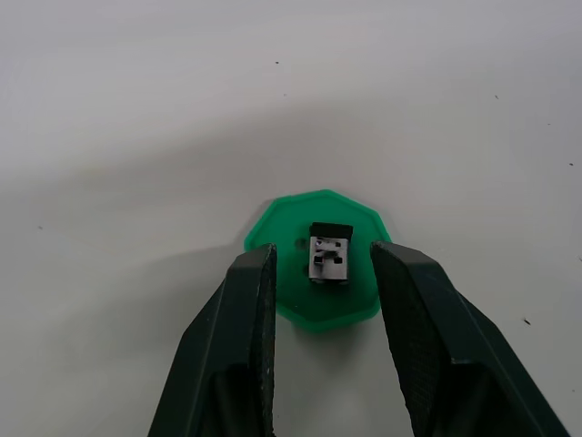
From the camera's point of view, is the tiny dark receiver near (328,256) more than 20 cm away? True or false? false
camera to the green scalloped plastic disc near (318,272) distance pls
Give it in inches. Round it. 4 in
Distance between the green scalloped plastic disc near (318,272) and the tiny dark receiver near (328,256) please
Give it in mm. 7 mm
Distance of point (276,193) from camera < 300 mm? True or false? true
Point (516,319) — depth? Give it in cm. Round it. 11 cm
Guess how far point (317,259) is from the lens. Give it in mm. 111 mm
